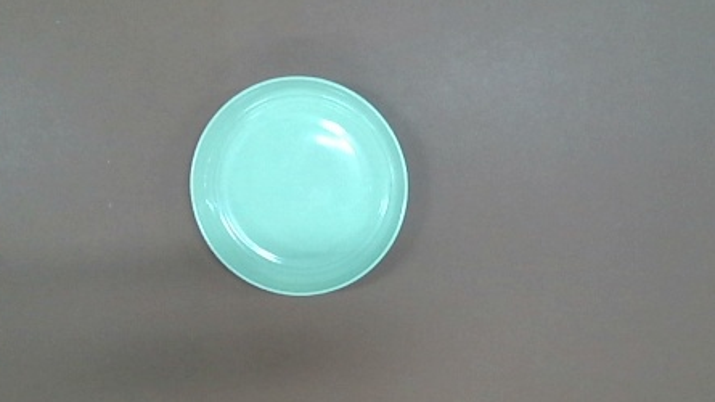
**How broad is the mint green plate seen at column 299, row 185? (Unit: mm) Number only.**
198

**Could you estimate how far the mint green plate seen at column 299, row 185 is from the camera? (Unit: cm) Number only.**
58.4

